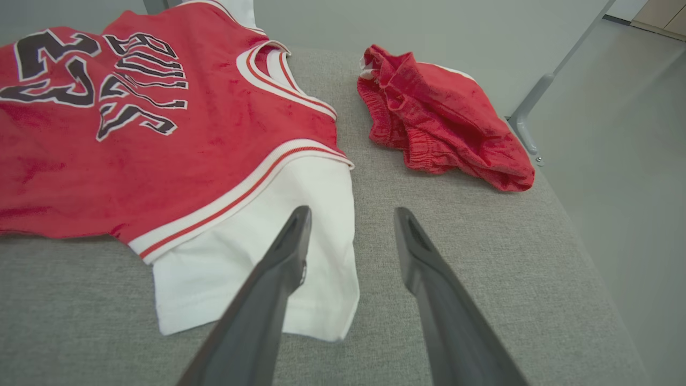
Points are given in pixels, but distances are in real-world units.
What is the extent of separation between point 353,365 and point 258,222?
101mm

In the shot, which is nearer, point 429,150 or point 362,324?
point 362,324

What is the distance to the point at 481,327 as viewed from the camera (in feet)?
0.197

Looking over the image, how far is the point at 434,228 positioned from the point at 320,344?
4.57 inches

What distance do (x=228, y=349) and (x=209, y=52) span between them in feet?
0.902

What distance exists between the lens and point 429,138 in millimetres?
211

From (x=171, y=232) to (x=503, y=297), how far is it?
0.734 feet

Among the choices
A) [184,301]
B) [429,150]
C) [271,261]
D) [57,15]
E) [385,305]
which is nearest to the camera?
[271,261]

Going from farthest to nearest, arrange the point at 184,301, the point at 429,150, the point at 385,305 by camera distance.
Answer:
1. the point at 429,150
2. the point at 385,305
3. the point at 184,301

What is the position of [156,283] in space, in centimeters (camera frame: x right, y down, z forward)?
(-10.1, 5.0, 14.1)

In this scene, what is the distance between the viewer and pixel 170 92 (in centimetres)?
23.0

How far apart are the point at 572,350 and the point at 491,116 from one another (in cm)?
17.8

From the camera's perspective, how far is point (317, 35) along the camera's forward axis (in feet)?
1.953

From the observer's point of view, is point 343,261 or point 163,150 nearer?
point 343,261

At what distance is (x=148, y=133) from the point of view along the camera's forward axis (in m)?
0.184

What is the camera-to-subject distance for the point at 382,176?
22.3cm

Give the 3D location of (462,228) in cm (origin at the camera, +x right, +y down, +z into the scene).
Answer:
(9.6, 2.9, 21.1)

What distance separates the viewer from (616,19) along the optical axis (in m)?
2.584

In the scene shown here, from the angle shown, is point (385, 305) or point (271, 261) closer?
point (271, 261)

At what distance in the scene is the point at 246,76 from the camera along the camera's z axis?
9.54 inches

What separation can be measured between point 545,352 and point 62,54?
424mm

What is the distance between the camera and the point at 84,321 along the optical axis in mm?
134

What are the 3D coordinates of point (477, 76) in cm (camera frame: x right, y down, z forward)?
(37.4, -32.1, 72.7)
